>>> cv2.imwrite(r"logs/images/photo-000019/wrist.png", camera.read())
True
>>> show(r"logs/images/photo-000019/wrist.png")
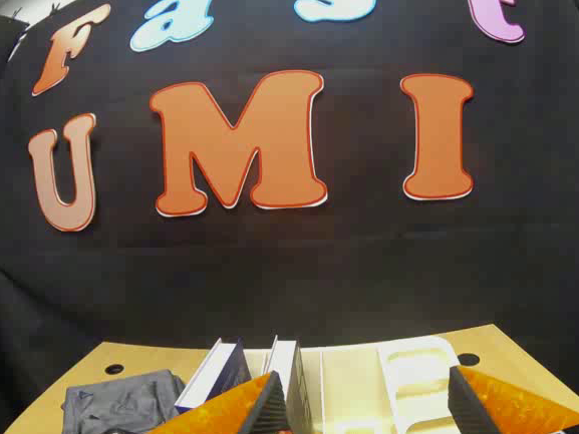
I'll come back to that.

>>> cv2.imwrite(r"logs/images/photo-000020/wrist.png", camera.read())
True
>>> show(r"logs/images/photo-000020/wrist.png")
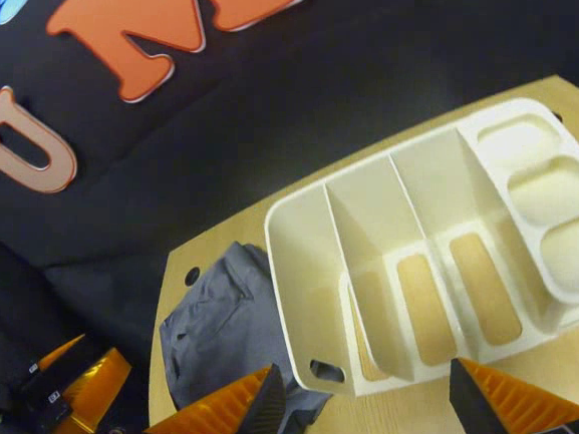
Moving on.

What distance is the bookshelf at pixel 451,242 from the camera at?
39.9 centimeters
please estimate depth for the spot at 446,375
29.3 centimeters
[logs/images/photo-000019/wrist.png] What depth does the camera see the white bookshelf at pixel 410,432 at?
25.4 centimeters
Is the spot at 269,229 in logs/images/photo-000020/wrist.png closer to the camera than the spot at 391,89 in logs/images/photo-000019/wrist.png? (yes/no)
Yes
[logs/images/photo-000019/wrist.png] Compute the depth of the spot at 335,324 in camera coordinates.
68.3 centimeters
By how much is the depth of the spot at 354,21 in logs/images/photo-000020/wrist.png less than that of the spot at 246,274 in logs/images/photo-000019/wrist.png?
25.1 centimeters
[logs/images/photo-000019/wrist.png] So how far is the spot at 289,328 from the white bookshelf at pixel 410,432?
45.5 centimeters
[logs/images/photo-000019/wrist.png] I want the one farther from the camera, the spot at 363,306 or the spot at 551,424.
The spot at 363,306
